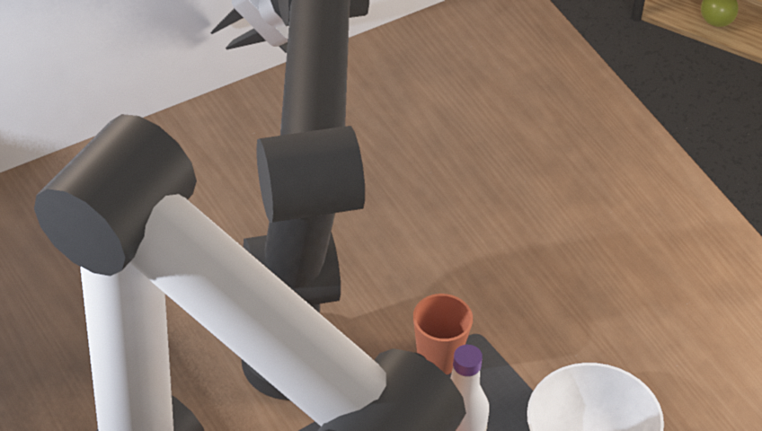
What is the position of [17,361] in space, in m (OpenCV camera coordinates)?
(-0.428, 0.172, 2.542)

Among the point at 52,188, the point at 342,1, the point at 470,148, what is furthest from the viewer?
the point at 470,148

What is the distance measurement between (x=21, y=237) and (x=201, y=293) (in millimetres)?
771

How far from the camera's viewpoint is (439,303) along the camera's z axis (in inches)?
99.87

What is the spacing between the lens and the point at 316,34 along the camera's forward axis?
2.341 meters

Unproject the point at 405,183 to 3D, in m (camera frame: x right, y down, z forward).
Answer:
(0.031, -0.041, 2.749)

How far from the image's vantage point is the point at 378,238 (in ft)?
8.820

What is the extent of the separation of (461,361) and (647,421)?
32.3cm

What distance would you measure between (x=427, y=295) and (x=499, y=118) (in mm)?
316

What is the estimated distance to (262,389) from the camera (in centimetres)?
251.6

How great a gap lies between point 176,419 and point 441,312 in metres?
0.412

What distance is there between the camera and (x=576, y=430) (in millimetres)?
2508

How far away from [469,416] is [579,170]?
54.6 cm

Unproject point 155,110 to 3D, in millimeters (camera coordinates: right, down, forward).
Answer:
(-294, -136, 2806)

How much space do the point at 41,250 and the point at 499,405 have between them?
1.955ft

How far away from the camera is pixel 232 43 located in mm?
2728

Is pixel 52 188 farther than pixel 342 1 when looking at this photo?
No

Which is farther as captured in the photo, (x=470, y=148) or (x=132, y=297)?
(x=470, y=148)

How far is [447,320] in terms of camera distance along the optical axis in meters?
2.554

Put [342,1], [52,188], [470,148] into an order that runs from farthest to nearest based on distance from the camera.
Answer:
1. [470,148]
2. [342,1]
3. [52,188]

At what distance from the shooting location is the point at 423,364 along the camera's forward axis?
1999mm

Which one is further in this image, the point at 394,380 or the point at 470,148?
the point at 470,148

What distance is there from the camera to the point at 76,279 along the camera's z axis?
2.625 meters
